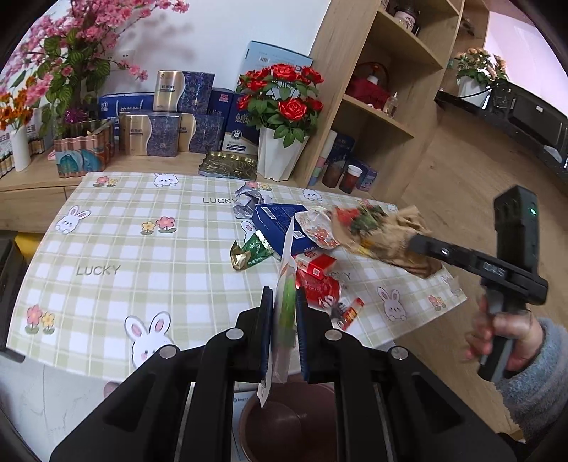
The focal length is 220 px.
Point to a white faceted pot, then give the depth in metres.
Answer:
(280, 153), 0.695 metres

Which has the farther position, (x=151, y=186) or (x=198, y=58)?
(x=198, y=58)

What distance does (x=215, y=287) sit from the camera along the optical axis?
34.9 cm

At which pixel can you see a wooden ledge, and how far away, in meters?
(149,165), 0.627 meters

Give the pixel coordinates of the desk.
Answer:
[107, 249]

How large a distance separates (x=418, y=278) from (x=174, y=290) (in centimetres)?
62.6

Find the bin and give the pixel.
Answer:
[284, 426]

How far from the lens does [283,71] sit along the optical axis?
487mm

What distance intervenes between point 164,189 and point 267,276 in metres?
0.36

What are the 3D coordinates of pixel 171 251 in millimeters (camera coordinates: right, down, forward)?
(-207, 28, 373)

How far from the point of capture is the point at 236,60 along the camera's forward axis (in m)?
0.69

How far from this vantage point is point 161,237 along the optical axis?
0.39 m

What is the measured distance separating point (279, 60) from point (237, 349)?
95.9 cm

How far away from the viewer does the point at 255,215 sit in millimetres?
449

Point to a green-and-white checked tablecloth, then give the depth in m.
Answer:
[149,256], 0.344 m

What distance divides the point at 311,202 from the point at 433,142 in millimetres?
689

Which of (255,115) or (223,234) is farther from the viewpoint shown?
(255,115)

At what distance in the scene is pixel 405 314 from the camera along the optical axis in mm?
427

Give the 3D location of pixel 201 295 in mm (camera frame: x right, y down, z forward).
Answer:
(-131, 95, 327)

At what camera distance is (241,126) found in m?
0.82

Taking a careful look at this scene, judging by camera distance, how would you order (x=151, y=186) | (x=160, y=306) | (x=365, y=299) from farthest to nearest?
(x=151, y=186)
(x=365, y=299)
(x=160, y=306)

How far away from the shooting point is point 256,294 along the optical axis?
364 mm
